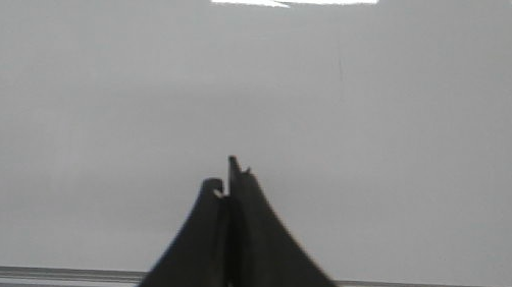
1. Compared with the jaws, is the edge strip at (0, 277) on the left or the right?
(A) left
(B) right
A
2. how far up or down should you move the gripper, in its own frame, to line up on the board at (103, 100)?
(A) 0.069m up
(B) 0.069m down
B
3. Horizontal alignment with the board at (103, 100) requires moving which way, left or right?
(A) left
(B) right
A
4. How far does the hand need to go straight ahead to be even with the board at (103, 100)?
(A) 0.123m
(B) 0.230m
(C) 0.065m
B
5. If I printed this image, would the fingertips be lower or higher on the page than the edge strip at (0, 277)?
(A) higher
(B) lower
A
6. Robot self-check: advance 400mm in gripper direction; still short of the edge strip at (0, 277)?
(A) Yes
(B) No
B
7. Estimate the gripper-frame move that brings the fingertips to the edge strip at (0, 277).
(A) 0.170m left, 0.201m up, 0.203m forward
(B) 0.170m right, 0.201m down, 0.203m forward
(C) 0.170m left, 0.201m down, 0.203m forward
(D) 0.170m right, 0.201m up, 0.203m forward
C
